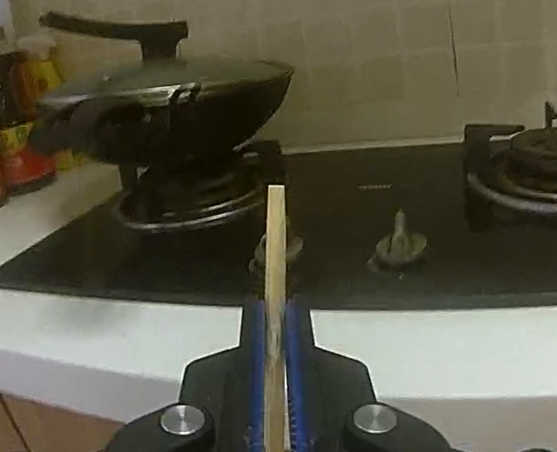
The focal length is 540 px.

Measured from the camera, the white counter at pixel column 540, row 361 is 10.8 inches away.
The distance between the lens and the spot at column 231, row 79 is 19.4 inches.
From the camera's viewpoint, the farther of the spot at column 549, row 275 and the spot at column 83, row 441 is the spot at column 83, row 441.
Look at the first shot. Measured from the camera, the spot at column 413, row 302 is 14.0 inches away.
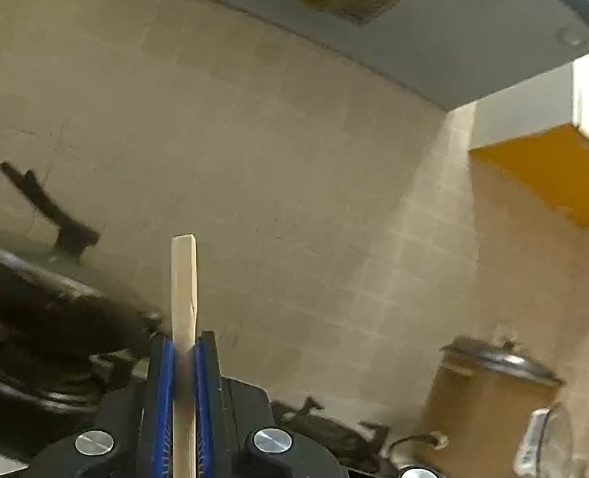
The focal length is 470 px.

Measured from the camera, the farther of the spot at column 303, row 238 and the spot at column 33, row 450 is the spot at column 303, row 238.
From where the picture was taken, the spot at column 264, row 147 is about 36.9 inches away.
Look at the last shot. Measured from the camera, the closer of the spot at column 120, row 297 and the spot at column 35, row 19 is the spot at column 120, row 297.
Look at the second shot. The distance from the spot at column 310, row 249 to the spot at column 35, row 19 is 29.0 inches.
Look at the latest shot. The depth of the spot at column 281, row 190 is 37.4 inches.
